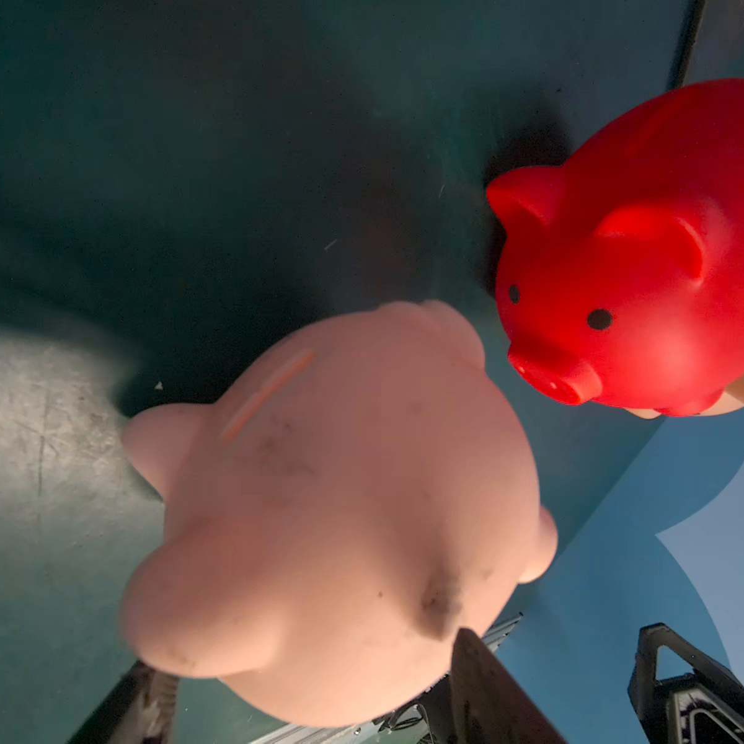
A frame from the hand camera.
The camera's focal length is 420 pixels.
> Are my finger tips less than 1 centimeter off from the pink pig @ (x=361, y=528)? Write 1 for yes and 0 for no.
0
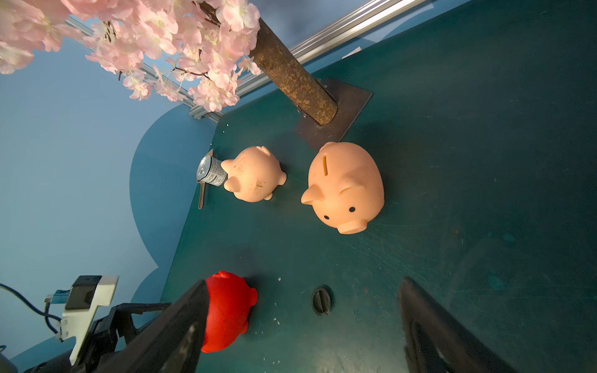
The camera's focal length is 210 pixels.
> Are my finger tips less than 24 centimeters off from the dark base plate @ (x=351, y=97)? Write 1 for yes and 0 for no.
0
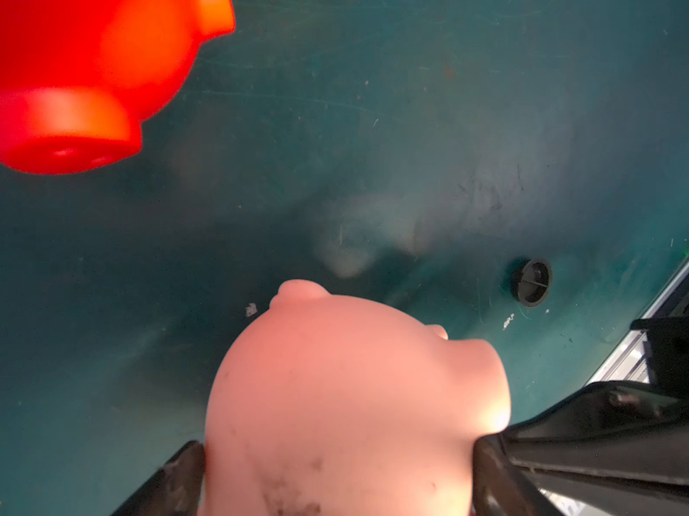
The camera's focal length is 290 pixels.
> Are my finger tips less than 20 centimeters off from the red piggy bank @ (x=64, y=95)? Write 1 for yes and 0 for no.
1
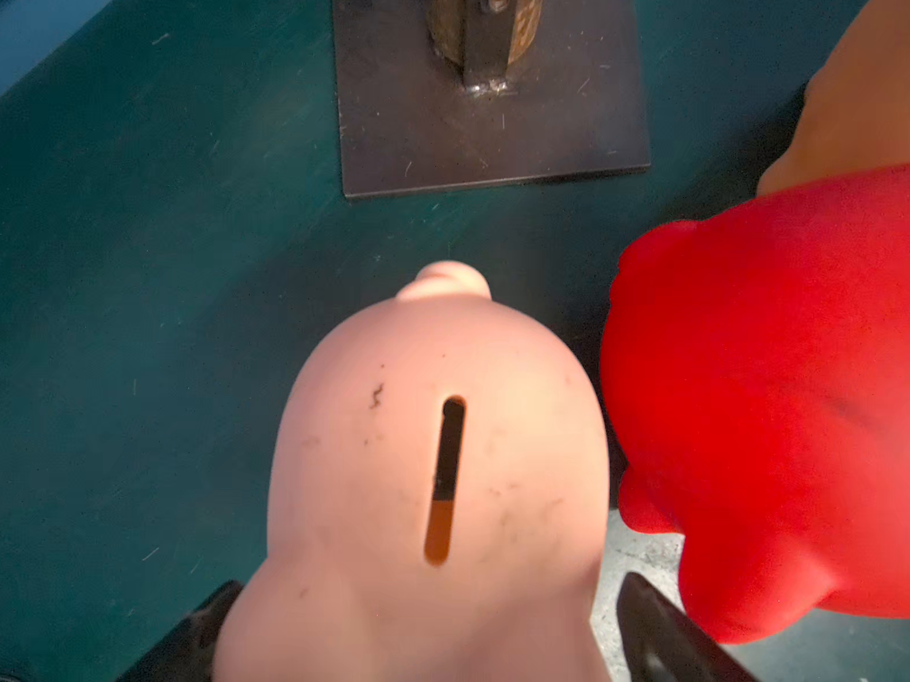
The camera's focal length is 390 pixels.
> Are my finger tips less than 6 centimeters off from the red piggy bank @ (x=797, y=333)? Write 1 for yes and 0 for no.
0
